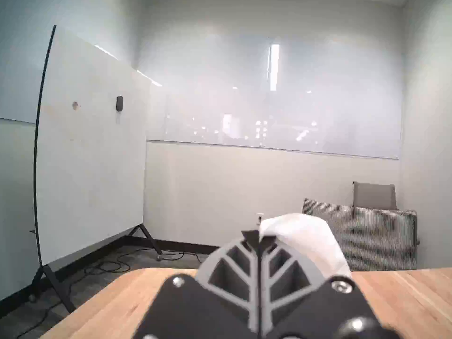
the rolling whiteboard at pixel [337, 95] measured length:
262.5 cm
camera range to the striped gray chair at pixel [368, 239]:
84.8 cm
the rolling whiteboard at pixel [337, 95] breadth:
118.8 cm
